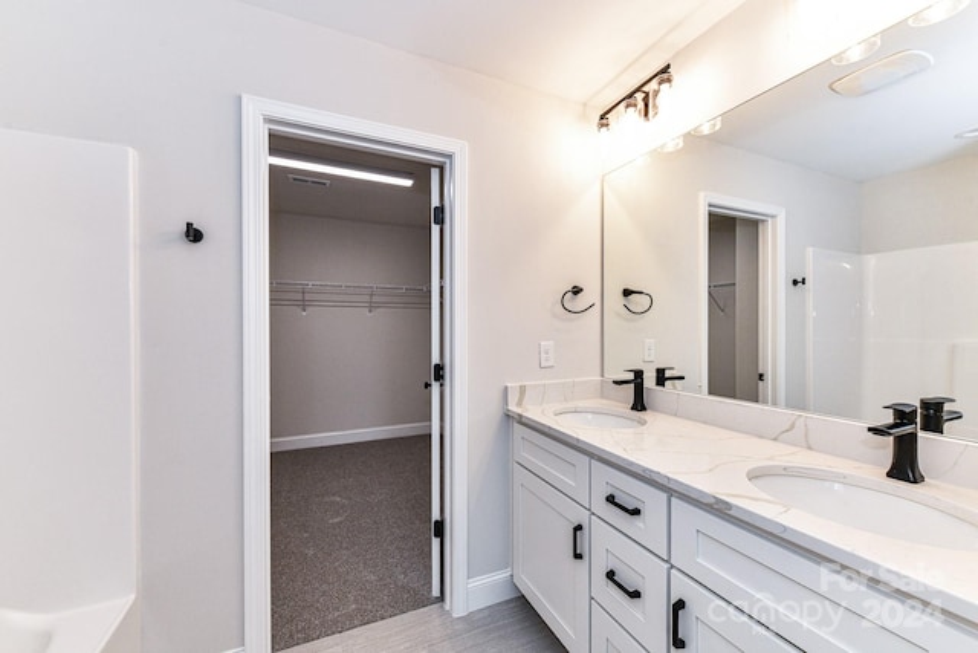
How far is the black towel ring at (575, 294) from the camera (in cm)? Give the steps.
Edge pixels: (566, 289), (584, 313)
Physical size: about 15.8 cm
Size in the image = sqrt((584 - 566)^2 + (313 - 289)^2) = 30 px
Focal length: about 390 px
Distance = focal length * physical size / size in the image = 390 * 15.8 / 30 = 205.4 cm
